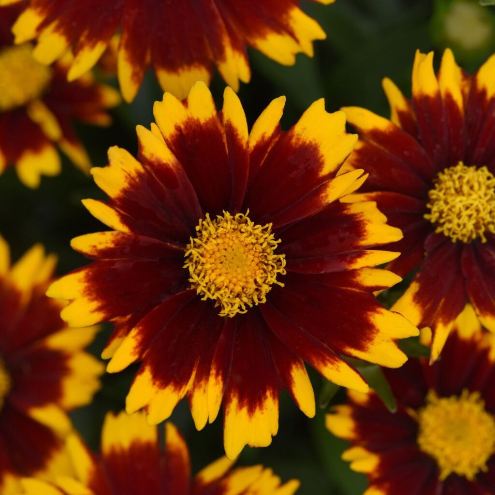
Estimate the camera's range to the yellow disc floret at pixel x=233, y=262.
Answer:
Roughly 5.5 in from the viewpoint.
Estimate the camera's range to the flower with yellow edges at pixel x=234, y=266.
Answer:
Roughly 5.5 in from the viewpoint.
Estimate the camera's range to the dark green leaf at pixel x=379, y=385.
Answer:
Roughly 5.7 in from the viewpoint.
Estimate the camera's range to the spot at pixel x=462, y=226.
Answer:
Roughly 5.7 in from the viewpoint.
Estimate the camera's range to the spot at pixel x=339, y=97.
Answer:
Roughly 7.0 in from the viewpoint.
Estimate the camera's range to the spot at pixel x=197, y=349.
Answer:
Roughly 5.4 in from the viewpoint.
